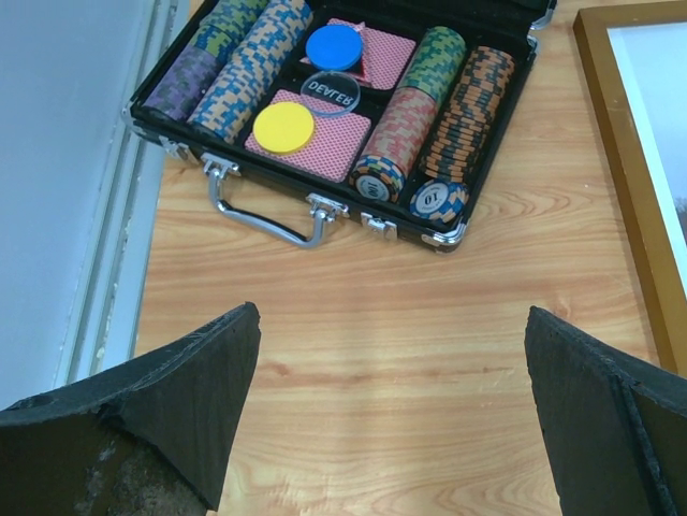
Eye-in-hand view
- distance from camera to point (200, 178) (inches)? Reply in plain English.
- In this image, the depth of point (200, 178) is roughly 16.4 in.
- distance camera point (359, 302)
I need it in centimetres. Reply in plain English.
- Along the camera's viewing axis, point (359, 302) is 35.7 cm out.
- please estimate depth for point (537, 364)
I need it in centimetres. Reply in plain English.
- The estimated depth of point (537, 364) from the camera is 13.1 cm.
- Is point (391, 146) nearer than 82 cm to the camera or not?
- yep
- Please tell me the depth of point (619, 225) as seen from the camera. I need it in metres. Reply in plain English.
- The distance from the camera to point (619, 225) is 0.347 m.
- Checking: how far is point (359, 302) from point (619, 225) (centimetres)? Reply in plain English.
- A straight line from point (359, 302) to point (619, 225) would be 21.6 cm long.
